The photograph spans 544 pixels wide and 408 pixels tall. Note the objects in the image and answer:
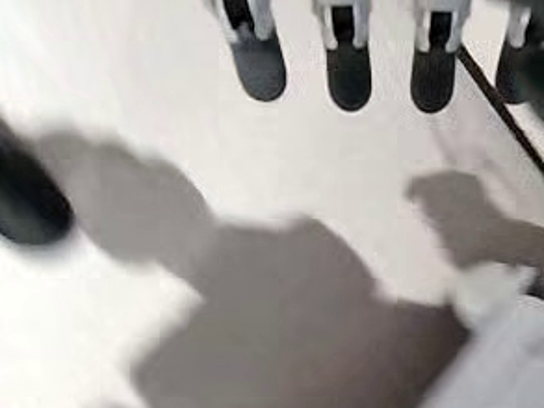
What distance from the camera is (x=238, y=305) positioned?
0.637 m

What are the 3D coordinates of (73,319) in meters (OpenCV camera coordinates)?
(-0.193, 0.120, 0.611)

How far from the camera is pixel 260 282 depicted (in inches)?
25.29

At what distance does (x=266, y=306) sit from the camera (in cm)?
64.1

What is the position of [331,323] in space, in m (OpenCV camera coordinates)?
(0.068, 0.139, 0.649)

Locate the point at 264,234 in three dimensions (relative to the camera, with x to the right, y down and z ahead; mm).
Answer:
(-7, 35, 647)

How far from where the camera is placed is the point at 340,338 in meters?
0.648

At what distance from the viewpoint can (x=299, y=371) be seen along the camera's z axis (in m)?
0.639

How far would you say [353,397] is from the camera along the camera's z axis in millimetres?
644

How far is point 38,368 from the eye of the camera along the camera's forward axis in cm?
60.2

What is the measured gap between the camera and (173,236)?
632 millimetres

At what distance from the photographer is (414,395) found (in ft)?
2.135
